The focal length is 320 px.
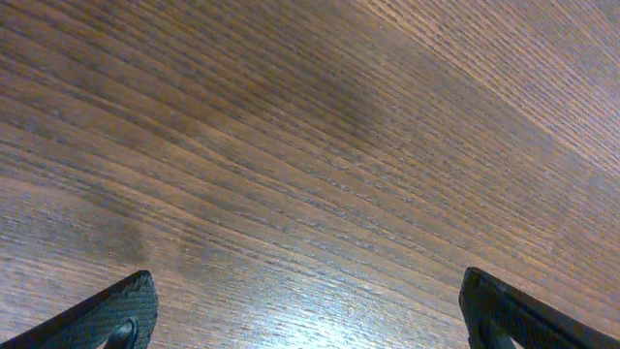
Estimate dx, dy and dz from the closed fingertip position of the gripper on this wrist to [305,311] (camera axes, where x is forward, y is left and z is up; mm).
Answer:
(32, 1, -21)

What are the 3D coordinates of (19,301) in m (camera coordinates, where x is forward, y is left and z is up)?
(0.097, 0.091, -0.039)

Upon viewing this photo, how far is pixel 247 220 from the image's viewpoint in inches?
4.55

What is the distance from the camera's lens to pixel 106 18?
0.312 feet

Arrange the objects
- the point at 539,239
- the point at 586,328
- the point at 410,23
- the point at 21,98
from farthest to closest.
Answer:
1. the point at 539,239
2. the point at 410,23
3. the point at 21,98
4. the point at 586,328

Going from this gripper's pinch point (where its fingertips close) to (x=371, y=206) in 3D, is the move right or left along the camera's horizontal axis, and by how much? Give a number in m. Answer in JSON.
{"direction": "right", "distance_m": 0.026}

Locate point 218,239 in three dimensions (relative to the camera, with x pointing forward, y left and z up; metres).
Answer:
(0.113, 0.033, -0.023)

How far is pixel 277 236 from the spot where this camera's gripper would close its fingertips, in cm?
2.9

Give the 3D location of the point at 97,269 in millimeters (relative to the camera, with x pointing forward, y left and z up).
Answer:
(103, 70, -31)

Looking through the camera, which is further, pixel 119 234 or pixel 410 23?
pixel 410 23

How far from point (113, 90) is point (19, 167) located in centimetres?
3.5

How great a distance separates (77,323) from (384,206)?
0.346 feet

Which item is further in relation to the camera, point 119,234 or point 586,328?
point 119,234

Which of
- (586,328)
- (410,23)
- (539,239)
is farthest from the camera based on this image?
(539,239)

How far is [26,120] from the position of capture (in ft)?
0.30

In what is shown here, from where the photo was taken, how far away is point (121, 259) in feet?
0.34

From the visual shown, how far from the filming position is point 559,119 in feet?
0.51

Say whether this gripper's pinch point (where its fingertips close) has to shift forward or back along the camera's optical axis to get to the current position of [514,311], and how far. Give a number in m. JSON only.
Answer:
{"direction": "back", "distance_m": 0.024}

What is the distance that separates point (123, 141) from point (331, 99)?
7.3 cm

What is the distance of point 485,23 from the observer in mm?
136

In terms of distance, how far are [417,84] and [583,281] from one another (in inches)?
6.16

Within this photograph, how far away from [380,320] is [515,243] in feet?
0.27

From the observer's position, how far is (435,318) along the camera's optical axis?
0.485ft

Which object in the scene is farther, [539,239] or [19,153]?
[539,239]

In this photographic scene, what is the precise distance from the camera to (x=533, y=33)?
5.71 inches

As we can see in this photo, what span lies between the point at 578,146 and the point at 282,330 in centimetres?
17.4

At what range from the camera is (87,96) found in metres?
0.10
